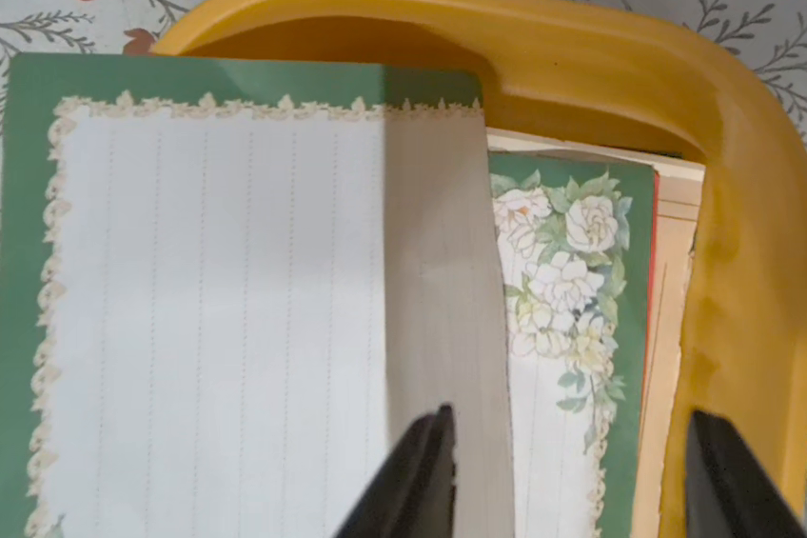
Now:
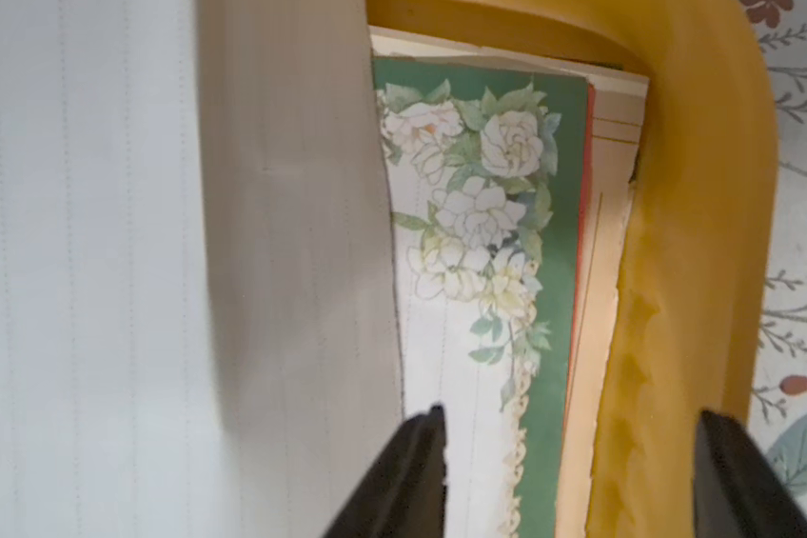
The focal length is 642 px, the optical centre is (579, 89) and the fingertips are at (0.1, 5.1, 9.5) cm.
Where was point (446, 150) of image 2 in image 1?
[537, 229]
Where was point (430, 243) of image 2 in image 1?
[524, 308]
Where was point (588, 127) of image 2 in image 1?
[655, 207]
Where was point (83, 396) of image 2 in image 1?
[289, 461]
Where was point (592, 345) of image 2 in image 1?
[659, 395]
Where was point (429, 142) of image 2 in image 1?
[523, 222]
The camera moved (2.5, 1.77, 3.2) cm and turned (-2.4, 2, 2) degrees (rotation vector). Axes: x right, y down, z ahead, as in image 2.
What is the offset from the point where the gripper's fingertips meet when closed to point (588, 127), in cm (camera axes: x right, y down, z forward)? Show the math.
Same point in image 1: (655, 207)
Lens distortion: small
Corrected for the turn = (655, 207) rotated by (2.4, -2, -2) degrees = (635, 177)
Parallax in y = 177 - 127 = 50 px
Pixels from centre = 177 - 89 = 88 px
Depth = (focal length * move down - pixels from centre * move ahead) / parallax = (642 * 1.77 - 88 * 3.2) / 50 = (1136.34 - 281.6) / 50 = 854.74 / 50 = 17.1 cm
Right of the camera = (x - centre x) * depth / focal length = (588 - 579) * 17.1 / 642 = 0.2 cm
Down from the camera = (y - centre y) * depth / focal length = (127 - 89) * 17.1 / 642 = 1.0 cm
From the fingertips = (right, down, depth) - fingertips = (0.2, 1.0, 17.1) - (0.1, 5.1, 9.5) = (0.1, -4.1, 7.6) cm
Between the fingers? no
